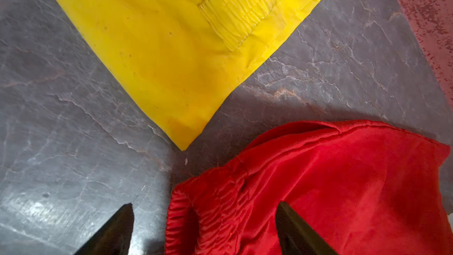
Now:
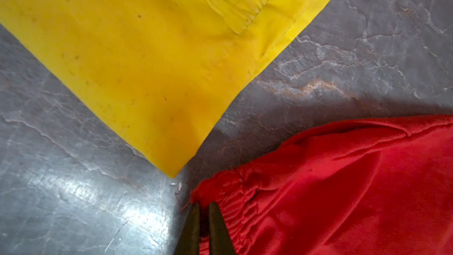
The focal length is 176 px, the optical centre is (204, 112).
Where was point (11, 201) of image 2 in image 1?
[54, 165]
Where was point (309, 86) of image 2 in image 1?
[277, 92]
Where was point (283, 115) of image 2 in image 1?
[261, 112]
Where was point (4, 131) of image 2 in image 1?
[56, 108]
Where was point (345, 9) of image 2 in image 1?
[300, 42]
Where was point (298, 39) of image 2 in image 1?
[270, 59]
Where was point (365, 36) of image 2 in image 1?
[313, 61]
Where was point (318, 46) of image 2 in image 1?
[283, 65]
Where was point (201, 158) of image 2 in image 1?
[203, 140]
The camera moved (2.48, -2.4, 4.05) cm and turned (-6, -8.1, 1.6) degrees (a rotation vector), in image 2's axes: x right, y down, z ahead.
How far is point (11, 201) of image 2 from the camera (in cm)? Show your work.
In image 1: (54, 165)
Lens distortion: small, but non-square pixels can throw off triangulation
Depth by eye: about 10.2 cm
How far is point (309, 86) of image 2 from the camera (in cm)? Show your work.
In image 1: (277, 92)
Lens distortion: small
With the camera's turn undone = (277, 92) rotated by (6, 8.1, -1.6) degrees = (309, 68)
Disparity in y = 68 - 86 = -18 px
Pixels from centre = 68 - 112 = -44 px
Depth = (focal length * move down - pixels from centre * move ahead) / disparity = (176 * (-2.4) - (-44) * 4.05) / (-18) = (-422.4 - (-178.2)) / (-18) = -244.2 / (-18) = 13.6 cm
